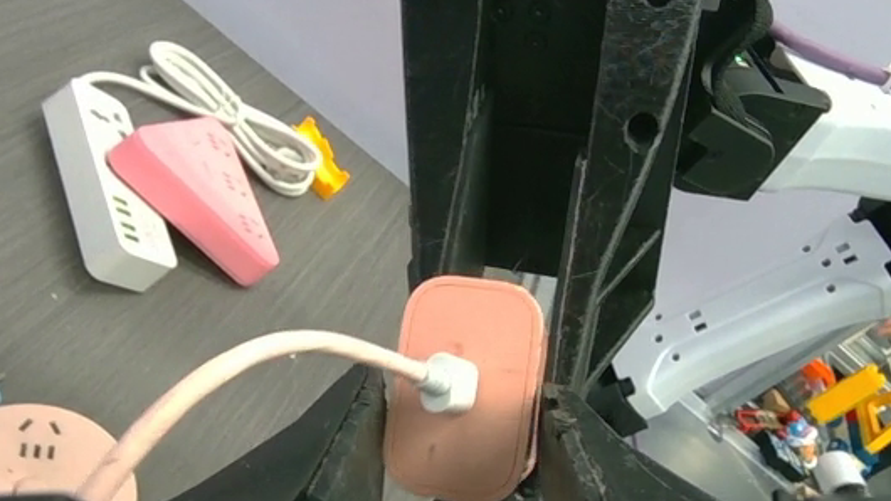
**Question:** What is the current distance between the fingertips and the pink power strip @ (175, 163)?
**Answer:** Looks like 43 centimeters.

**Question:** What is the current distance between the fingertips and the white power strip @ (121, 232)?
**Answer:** Looks like 39 centimeters.

